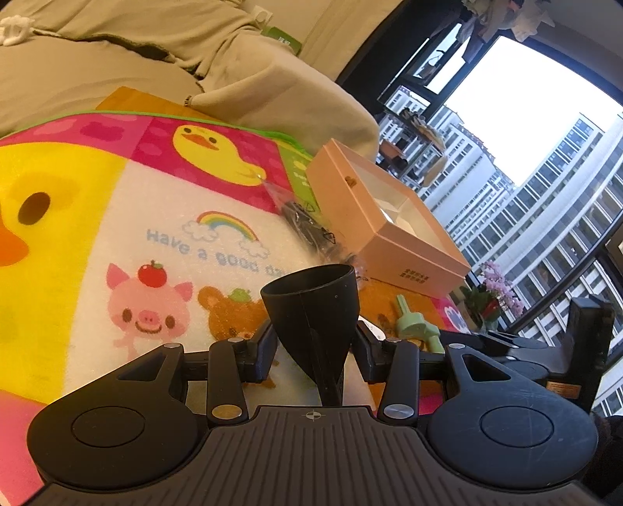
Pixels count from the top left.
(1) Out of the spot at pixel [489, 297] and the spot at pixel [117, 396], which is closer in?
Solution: spot at pixel [117, 396]
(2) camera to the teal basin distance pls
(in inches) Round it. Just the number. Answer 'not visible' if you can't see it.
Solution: not visible
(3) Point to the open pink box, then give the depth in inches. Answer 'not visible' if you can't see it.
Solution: [389, 222], 10 inches
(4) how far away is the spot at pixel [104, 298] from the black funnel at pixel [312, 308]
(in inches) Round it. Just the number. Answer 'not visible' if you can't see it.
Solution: 4
